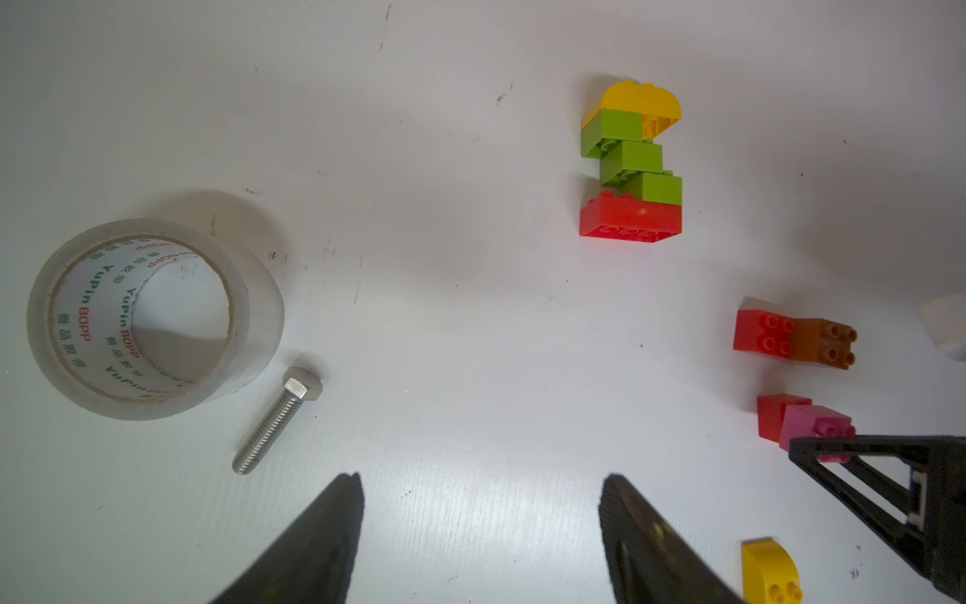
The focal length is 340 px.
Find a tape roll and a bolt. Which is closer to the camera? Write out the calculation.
Tape roll: pixel (92, 359), depth ≈ 17.5 cm
Bolt: pixel (300, 382), depth ≈ 20.1 cm
Compare the depths: 17.5 < 20.1
Closer to the camera: tape roll
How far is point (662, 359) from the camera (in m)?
0.268
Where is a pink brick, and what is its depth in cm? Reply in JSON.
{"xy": [810, 420], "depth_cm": 24.2}
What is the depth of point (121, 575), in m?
0.198
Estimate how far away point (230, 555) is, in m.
0.209
